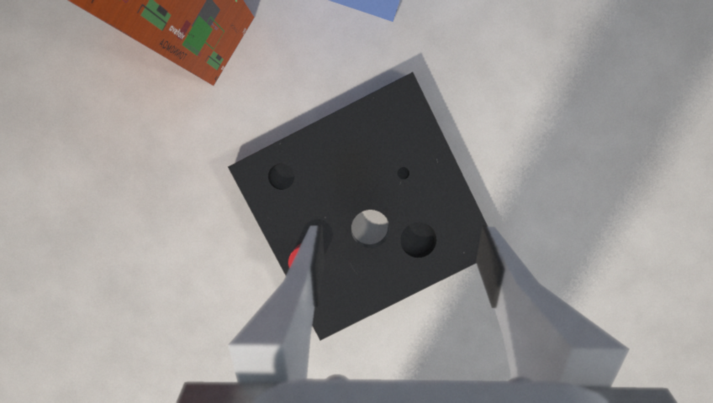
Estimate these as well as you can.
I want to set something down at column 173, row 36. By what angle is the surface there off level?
90 degrees
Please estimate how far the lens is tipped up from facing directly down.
5 degrees
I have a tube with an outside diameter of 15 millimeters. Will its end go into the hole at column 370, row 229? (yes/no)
yes
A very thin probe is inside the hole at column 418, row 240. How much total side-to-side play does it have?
30 millimeters
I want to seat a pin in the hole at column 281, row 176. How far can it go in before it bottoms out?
9 millimeters
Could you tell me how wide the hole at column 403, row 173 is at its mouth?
10 millimeters
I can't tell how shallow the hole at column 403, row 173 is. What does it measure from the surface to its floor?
9 millimeters
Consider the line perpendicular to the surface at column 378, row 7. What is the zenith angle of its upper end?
90 degrees
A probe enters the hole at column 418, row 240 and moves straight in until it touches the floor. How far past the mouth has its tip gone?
15 millimeters
